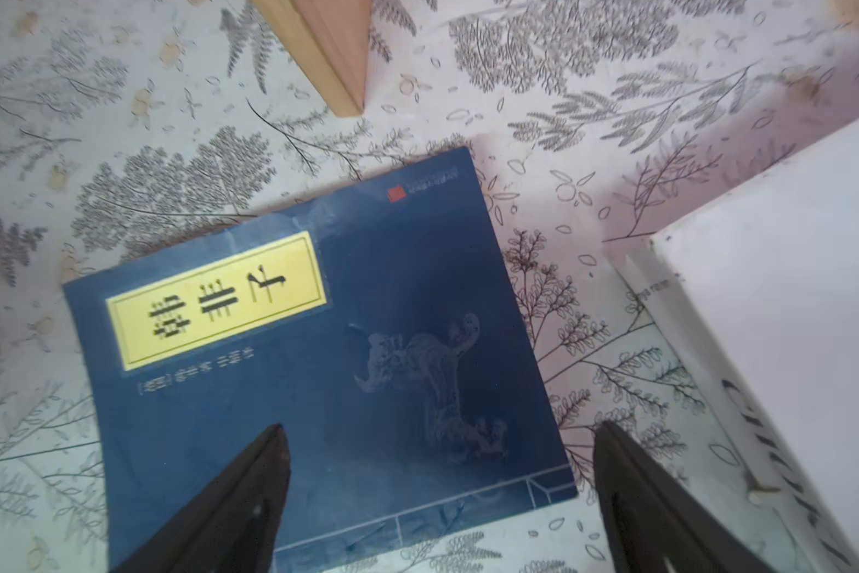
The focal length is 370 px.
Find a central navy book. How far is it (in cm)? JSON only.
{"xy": [332, 320], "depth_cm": 15.5}
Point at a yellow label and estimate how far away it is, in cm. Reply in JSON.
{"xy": [258, 286], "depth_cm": 15.9}
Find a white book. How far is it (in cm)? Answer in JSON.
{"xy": [803, 290], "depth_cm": 10.4}
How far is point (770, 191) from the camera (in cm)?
11.2
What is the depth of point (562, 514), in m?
0.133
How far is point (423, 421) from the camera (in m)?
0.141
